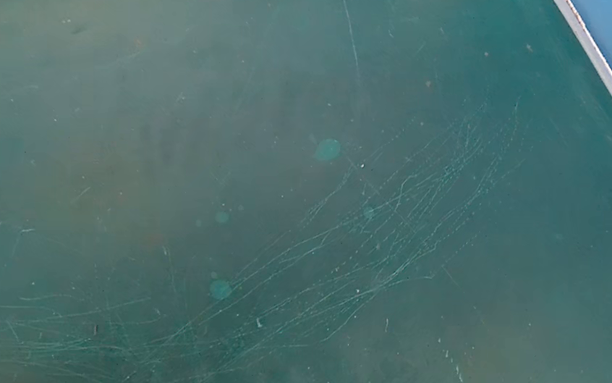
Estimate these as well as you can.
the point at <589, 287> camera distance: 0.317 m
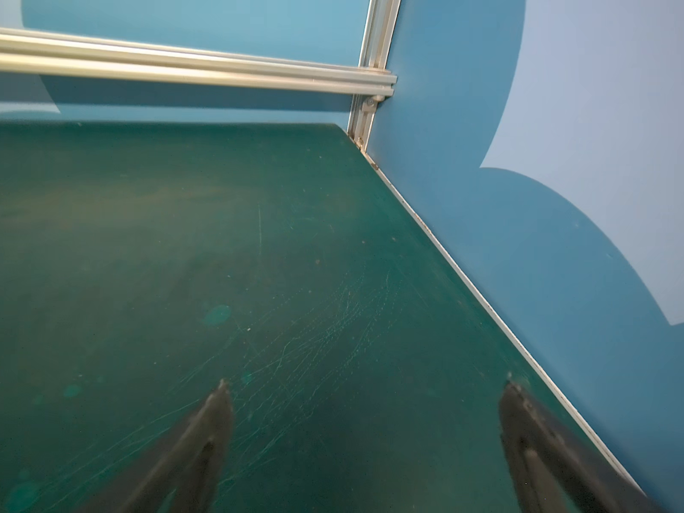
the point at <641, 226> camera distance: 0.214 m
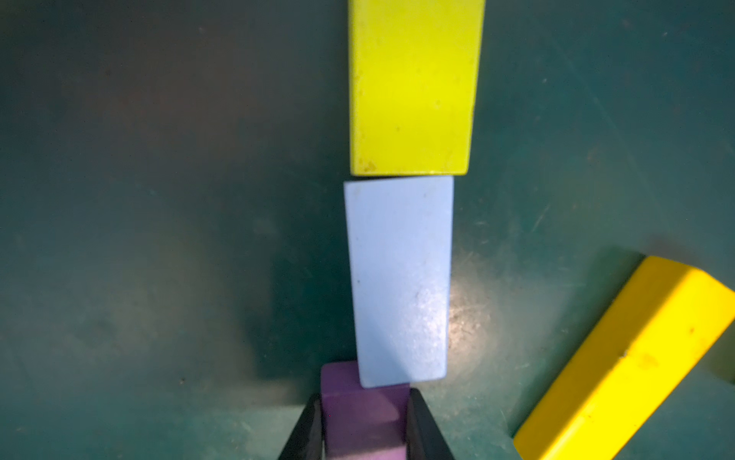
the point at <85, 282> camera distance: 0.080 m
